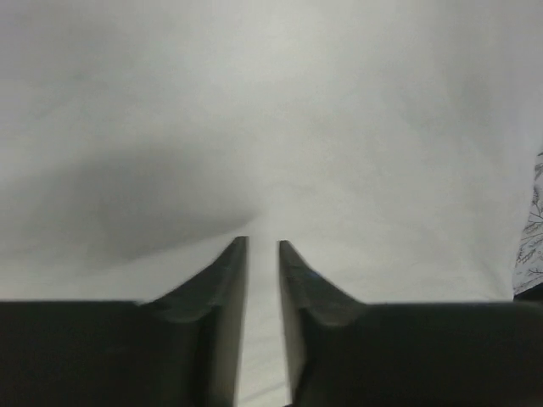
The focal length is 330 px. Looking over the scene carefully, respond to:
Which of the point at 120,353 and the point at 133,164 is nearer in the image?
the point at 120,353

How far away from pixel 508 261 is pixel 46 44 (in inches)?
13.35

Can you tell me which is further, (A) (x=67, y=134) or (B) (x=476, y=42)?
(B) (x=476, y=42)

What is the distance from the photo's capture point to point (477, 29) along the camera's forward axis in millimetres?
161

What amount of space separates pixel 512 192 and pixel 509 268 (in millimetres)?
86

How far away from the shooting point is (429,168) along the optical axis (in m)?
0.196

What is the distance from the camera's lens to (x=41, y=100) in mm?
120

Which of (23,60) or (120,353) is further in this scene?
(23,60)

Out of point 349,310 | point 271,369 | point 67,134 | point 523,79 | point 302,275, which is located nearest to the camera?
point 349,310

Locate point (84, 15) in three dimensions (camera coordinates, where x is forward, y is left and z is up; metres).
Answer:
(0.112, 0.062, 0.065)

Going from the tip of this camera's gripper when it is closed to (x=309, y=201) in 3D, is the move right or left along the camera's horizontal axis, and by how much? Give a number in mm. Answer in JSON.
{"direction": "right", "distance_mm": 25}

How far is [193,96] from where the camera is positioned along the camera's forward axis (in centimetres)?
13.6

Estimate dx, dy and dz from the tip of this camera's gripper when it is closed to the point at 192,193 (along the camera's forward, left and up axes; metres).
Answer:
(0.007, 0.033, 0.024)

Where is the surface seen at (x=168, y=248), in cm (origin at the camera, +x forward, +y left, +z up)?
(16.7, 4.8, -2.1)

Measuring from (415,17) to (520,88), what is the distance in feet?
0.291

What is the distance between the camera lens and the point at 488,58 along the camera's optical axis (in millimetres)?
172

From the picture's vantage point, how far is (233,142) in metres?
0.151

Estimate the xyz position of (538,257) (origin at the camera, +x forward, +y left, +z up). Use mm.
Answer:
(295, -246, -46)

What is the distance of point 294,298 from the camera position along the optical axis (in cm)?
8.3

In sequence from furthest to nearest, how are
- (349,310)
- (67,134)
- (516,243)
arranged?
(516,243) → (67,134) → (349,310)

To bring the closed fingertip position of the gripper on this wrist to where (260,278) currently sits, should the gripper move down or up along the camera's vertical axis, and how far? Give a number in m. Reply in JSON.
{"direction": "down", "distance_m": 0.024}

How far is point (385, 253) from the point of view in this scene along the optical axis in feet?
0.728

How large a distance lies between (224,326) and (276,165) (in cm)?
11.1

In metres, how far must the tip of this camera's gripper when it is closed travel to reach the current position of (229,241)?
0.032

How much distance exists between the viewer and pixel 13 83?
115 mm

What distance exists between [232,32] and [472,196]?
18.7 cm

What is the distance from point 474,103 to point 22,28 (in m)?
0.210
